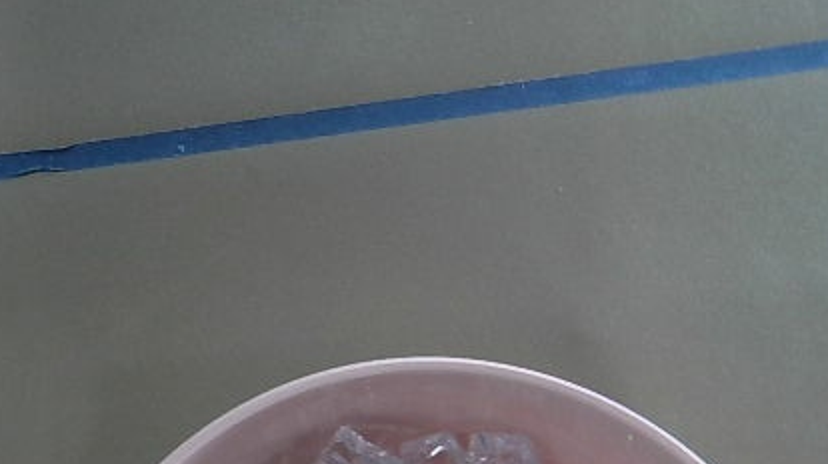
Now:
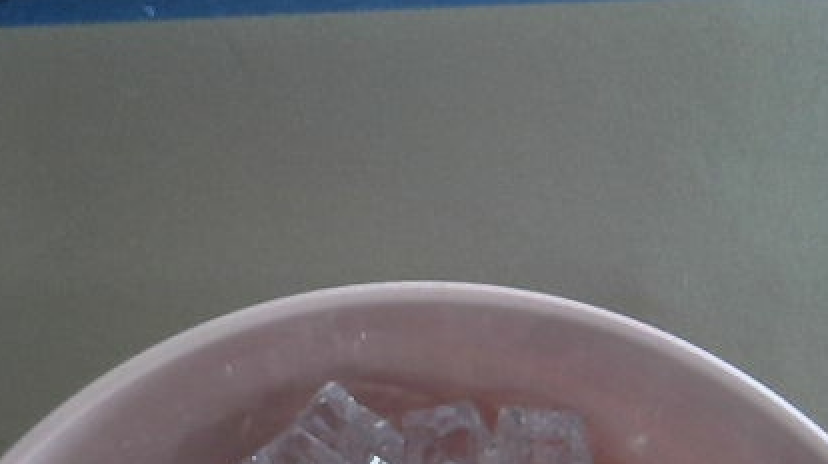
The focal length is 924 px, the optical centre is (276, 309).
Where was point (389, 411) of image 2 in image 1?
[388, 443]
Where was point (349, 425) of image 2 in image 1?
[359, 456]
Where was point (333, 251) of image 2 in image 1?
[338, 320]
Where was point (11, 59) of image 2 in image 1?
[78, 195]
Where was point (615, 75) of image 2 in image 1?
[543, 165]
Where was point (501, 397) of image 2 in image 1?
[470, 426]
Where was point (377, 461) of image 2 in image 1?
out of view
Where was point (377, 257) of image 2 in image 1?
[372, 322]
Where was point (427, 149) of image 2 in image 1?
[403, 235]
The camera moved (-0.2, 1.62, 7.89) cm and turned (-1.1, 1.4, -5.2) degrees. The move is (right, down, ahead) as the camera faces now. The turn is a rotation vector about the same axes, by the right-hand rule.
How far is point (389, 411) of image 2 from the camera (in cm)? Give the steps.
Match in image 1: (388, 443)
Lens distortion: small
Corrected for the turn = (388, 443) rotated by (1.1, -1.4, 5.2) degrees = (353, 433)
Disparity in x = 353 - 389 = -36 px
Pixels from centre = 353 - 276 = 77 px
Depth = (focal length × move right - pixels from centre × move ahead) / disparity = (924 × (-0.2) - 77 × 7.89) / (-36) = (-184.8 - 607.53) / (-36) = -792.33 / (-36) = 22.0 cm
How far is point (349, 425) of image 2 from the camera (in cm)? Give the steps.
Match in image 1: (359, 456)
Lens distortion: small
Corrected for the turn = (359, 456) rotated by (1.1, -1.4, 5.2) degrees = (323, 444)
Disparity in x = 323 - 349 = -26 px
Pixels from centre = 323 - 276 = 47 px
Depth = (focal length × move right - pixels from centre × move ahead) / disparity = (924 × (-0.2) - 47 × 7.89) / (-26) = (-184.8 - 370.83) / (-26) = -555.63 / (-26) = 21.4 cm
